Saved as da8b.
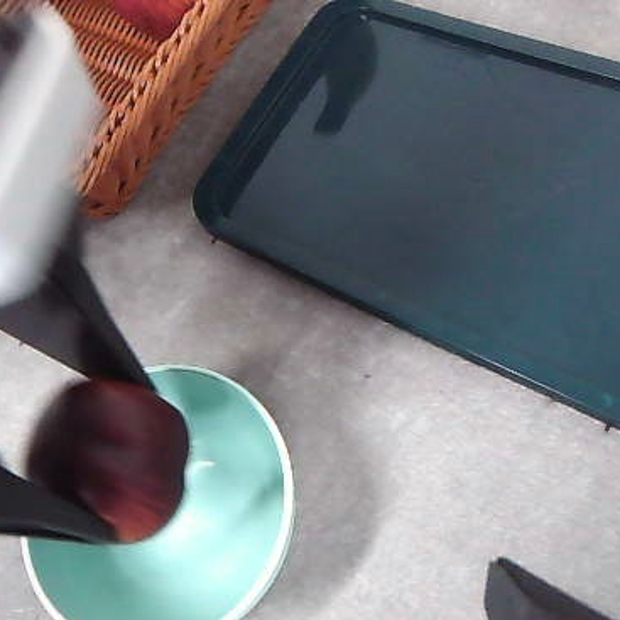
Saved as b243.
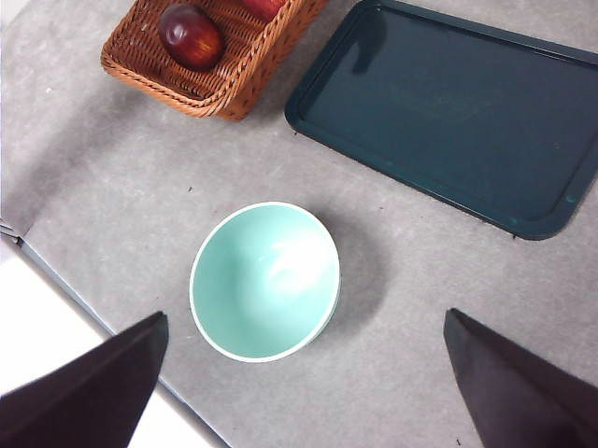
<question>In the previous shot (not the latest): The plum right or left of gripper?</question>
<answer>left</answer>
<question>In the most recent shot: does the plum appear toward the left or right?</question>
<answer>left</answer>
